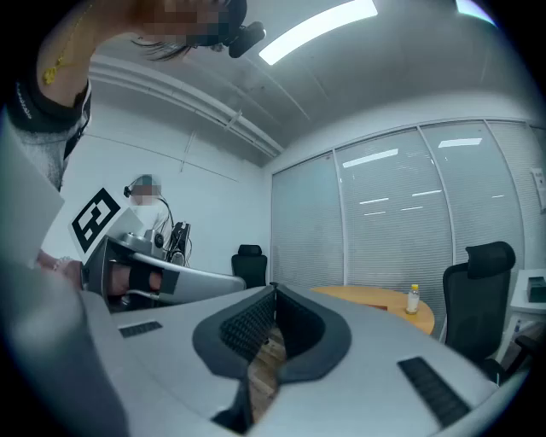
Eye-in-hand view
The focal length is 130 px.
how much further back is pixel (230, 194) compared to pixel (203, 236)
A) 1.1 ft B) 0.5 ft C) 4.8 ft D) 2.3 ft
A
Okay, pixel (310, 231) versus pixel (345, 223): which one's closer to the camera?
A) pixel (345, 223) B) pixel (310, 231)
A
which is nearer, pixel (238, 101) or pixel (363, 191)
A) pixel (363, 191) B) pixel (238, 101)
A
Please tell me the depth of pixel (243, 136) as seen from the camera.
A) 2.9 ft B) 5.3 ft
B
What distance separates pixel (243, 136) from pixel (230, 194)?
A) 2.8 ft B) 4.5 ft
A
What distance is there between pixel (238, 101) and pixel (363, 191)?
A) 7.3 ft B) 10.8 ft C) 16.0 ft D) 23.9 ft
A
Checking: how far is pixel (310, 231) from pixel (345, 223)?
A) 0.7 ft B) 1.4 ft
B
